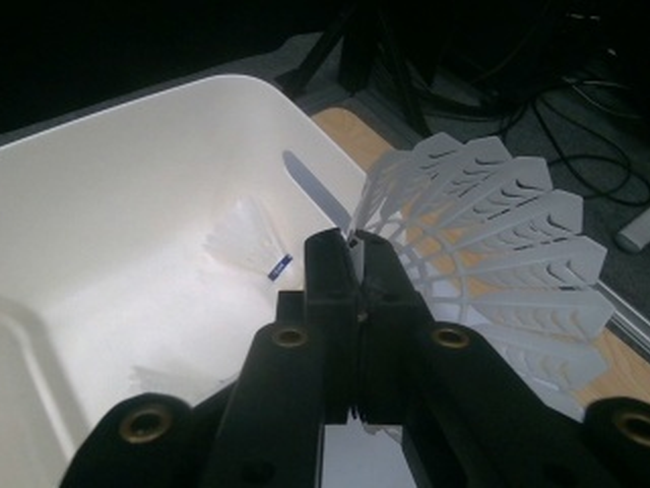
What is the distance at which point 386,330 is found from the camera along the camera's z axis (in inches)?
3.09

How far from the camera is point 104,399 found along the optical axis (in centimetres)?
30.4

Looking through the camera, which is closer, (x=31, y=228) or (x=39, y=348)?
(x=31, y=228)

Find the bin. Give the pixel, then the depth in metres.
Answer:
(74, 131), 0.257 metres

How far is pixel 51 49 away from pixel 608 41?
1920mm

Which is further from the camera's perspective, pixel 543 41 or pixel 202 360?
pixel 543 41

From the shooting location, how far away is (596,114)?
1.611m

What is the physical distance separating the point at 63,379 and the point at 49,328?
0.044 meters

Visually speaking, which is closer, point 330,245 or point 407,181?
point 330,245

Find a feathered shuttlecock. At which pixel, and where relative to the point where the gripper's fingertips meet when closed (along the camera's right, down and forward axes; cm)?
(246, 245), offset (-6.6, -0.6, 24.1)

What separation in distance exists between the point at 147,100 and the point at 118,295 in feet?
0.531

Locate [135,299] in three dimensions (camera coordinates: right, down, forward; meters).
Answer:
(-0.154, 0.045, 0.348)

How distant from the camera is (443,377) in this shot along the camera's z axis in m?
0.064

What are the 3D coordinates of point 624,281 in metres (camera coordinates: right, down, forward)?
(0.790, 0.099, 1.208)

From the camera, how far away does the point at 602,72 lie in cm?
176.7

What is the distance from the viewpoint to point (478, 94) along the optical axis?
5.204ft

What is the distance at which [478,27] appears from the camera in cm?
131.7

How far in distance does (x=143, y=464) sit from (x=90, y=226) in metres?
0.306

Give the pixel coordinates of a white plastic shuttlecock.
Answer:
(490,245)

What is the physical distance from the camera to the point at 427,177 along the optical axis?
0.536ft
